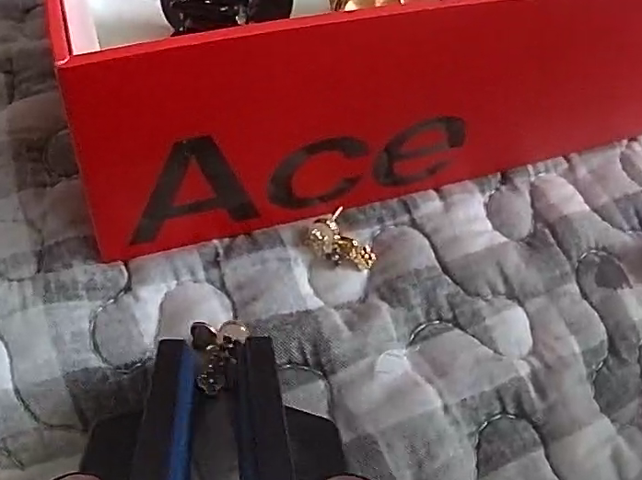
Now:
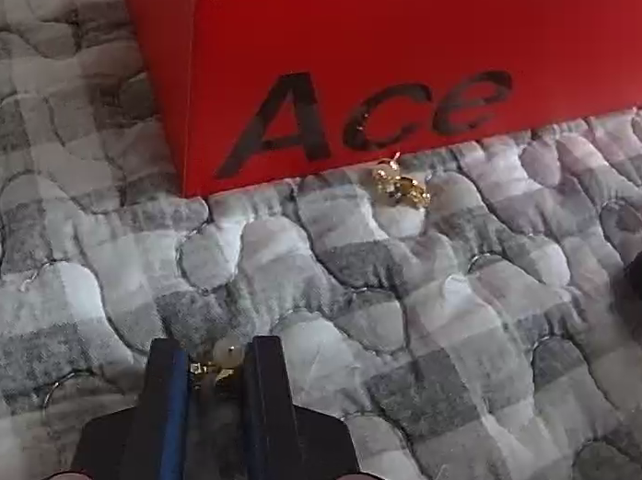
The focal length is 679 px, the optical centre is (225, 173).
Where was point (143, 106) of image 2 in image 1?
[68, 161]
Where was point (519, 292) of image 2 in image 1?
[467, 367]
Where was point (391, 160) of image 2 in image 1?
[332, 216]
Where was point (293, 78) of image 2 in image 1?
[193, 143]
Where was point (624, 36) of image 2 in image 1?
[602, 67]
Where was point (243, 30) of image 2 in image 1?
[120, 98]
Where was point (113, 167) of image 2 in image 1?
[32, 230]
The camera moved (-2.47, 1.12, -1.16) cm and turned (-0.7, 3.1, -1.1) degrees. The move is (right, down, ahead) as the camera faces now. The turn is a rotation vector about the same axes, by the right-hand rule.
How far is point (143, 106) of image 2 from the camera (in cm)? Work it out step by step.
Match in image 1: (68, 161)
Lens distortion: small
Without the rotation = (68, 161) rotated by (0.7, -3.1, 1.1) degrees = (29, 149)
Shift in x = 29 - 143 = -114 px
Pixels from centre = 29 - 225 = -196 px
Depth = (focal length × move right - pixels from centre × move ahead) / shift = (679 × (-2.47) - (-196) × (-1.16)) / (-114) = (-1677.13 - 227.36) / (-114) = -1904.49 / (-114) = 16.7 cm
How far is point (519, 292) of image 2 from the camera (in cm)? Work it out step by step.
Match in image 1: (467, 367)
Lens distortion: too large to triangulate
Depth by eye ≈ 14.0 cm
